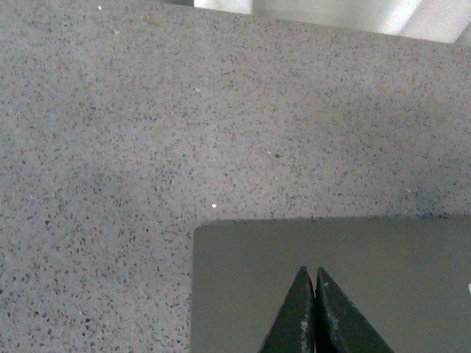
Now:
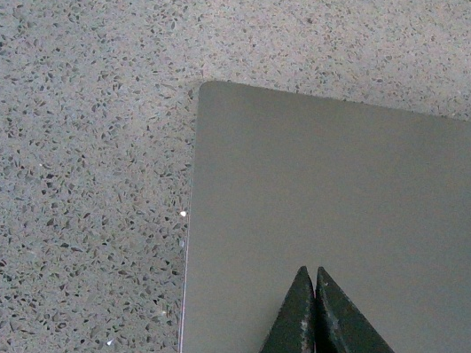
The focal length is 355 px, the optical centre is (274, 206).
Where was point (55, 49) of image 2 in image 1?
[85, 218]
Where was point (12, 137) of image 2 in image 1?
[59, 294]
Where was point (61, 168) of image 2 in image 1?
[95, 313]
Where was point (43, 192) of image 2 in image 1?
[83, 334]
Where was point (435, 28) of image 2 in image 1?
[382, 140]
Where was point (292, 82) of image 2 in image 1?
[267, 210]
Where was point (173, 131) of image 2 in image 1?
[177, 268]
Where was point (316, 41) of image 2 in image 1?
[283, 171]
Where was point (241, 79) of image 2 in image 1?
[227, 215]
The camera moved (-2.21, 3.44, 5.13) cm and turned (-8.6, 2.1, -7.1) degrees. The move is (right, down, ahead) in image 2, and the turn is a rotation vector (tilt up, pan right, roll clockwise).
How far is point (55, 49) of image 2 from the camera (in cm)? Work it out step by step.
Match in image 1: (85, 218)
Lens distortion: small
Without the rotation = (85, 218) rotated by (8.6, -2.1, 7.1) degrees = (69, 139)
Disparity in y = 139 - 49 = 90 px
Pixels from centre = 139 - 206 = -67 px
Depth = (focal length * move down - pixels from centre * move ahead) / disparity = (355 * 3.44 - (-67) * 5.13) / 90 = (1221.2 - (-343.71)) / 90 = 1564.91 / 90 = 17.4 cm
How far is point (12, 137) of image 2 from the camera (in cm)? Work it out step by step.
Match in image 1: (59, 294)
Lens distortion: small
Without the rotation = (59, 294) rotated by (8.6, -2.1, 7.1) degrees = (39, 213)
Disparity in y = 213 - 137 = 76 px
Pixels from centre = 213 - 206 = 7 px
Depth = (focal length * move down - pixels from centre * move ahead) / disparity = (355 * 3.44 - 7 * 5.13) / 76 = (1221.2 - 35.91) / 76 = 1185.29 / 76 = 15.6 cm
